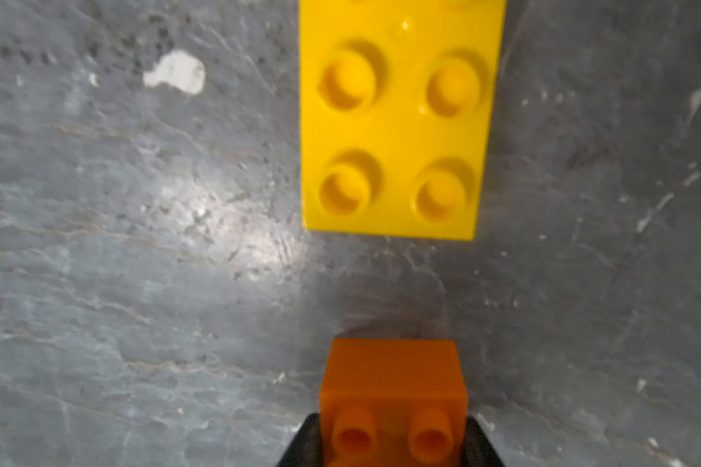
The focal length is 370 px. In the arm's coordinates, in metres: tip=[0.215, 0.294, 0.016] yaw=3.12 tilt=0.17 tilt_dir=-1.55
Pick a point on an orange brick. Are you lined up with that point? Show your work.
Orange brick: pixel (395, 389)
Where the gripper would land: (399, 433)
Error right in the picture ≈ -0.001 m
Error up in the picture ≈ 0.020 m
Picture right, in the arm's axes = (cos(yaw), sin(yaw)) = (cos(3.12), sin(3.12)) = (-1.000, 0.022)
Picture up, in the arm's axes = (-sin(yaw), cos(yaw)) = (-0.022, -1.000)
Move = error right × picture right + error up × picture up = -0.001 × (-1.000, 0.022) + 0.020 × (-0.022, -1.000) = (0.001, -0.020) m
Target = tip + move = (0.215, 0.294) + (0.001, -0.020) = (0.216, 0.274) m
Distance to move = √(0.001² + (-0.020)²) = 0.02002 m
Lined up (within 0.02 m)? 0.02002 ≥ 0.02, so no
